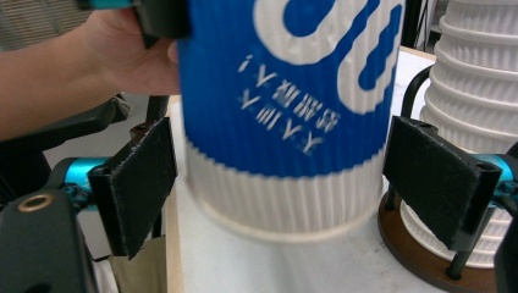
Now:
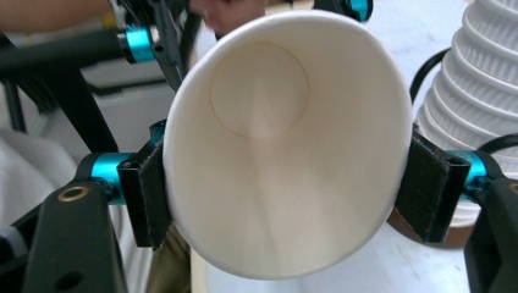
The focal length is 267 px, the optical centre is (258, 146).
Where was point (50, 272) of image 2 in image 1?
on the gripper
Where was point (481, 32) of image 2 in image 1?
[469, 28]
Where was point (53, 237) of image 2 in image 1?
on the gripper
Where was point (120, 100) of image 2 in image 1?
hidden
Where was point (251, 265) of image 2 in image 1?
out of view
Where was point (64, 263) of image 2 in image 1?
on the gripper
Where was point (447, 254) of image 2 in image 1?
out of view
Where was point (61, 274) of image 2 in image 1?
on the gripper
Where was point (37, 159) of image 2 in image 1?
out of view
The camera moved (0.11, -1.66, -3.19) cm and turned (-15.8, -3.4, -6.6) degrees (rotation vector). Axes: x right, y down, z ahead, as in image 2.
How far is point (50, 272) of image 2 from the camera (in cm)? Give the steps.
Match in image 1: it moves with the camera, so can't triangulate
Depth by eye: about 4.5 cm
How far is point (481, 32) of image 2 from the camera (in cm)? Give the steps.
Match in image 1: (469, 28)
Lens distortion: small
Without the rotation = (469, 28) rotated by (15.8, 3.4, 6.6) degrees = (558, -51)
Parallax in y = -51 - 32 = -83 px
Pixels from centre = -51 - 146 = -197 px
Depth = (focal length * move down - pixels from centre * move ahead) / parallax = (267 * (-1.66) - (-197) * (-3.19)) / (-83) = (-443.22 - 628.43) / (-83) = -1071.65 / (-83) = 12.9 cm
